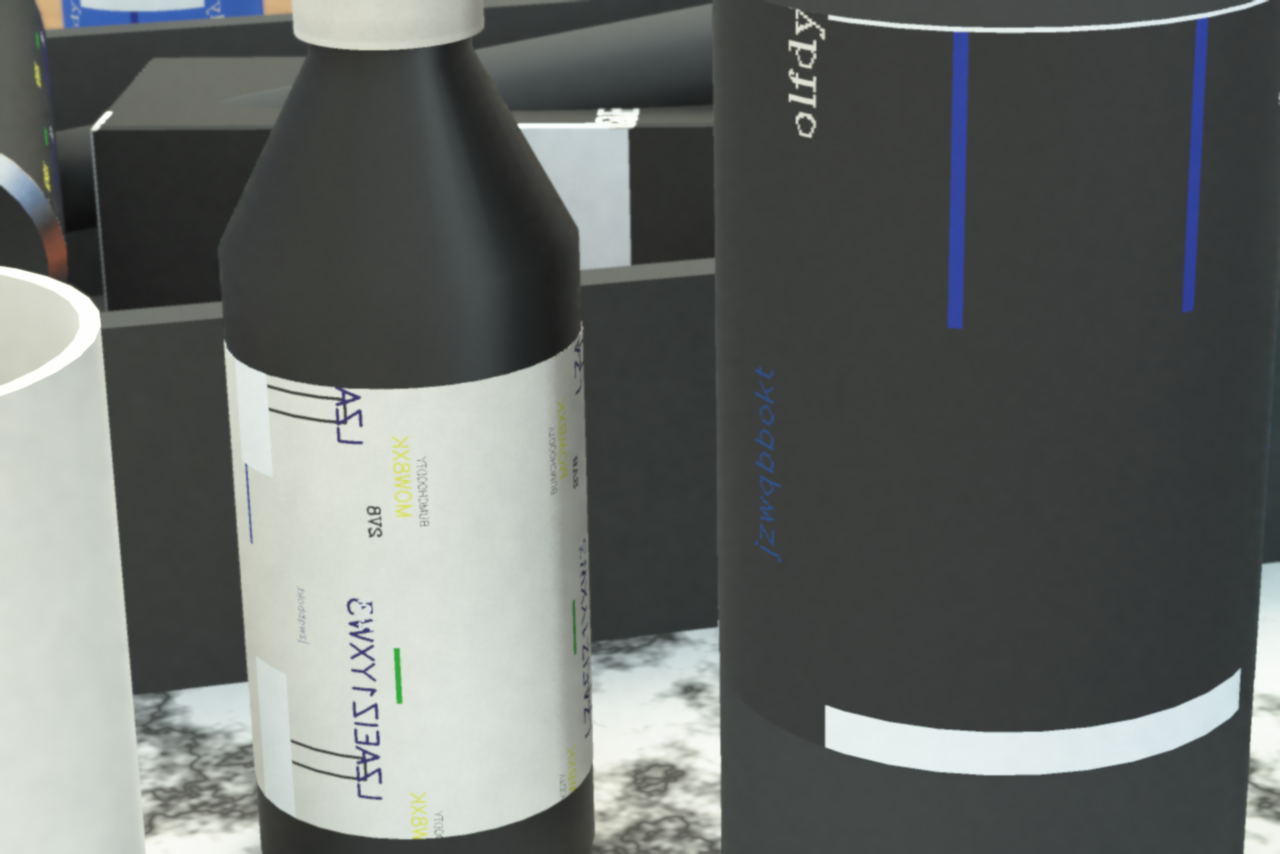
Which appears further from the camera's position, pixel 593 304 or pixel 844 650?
pixel 593 304

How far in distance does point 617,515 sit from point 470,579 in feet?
0.38

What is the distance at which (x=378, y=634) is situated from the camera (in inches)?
18.45

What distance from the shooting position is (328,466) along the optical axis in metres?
0.46

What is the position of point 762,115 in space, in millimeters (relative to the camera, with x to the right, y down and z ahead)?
(18, -46, 430)

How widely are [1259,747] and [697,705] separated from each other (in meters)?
0.10

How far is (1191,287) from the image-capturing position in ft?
1.39

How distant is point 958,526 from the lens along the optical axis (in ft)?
1.42

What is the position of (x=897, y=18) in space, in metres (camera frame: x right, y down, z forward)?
(0.036, -0.057, 0.408)

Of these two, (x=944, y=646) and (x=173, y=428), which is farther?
(x=173, y=428)

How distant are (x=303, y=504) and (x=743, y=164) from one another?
90 mm

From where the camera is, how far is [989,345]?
421 mm

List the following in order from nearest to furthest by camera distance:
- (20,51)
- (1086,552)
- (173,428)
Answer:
(1086,552) < (173,428) < (20,51)

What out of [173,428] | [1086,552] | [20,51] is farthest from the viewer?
[20,51]

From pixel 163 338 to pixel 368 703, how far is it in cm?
10.5

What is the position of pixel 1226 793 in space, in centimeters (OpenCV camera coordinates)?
(9.3, 5.8, 46.7)

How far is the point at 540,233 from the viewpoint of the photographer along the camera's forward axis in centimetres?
46.2

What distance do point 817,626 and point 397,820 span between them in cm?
8.1

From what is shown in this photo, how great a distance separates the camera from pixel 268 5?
4.67 meters

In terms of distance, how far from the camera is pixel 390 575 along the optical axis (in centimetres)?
46.5

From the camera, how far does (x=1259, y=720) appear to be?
0.55 meters

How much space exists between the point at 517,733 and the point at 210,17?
38.0cm

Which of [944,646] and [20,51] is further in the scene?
[20,51]
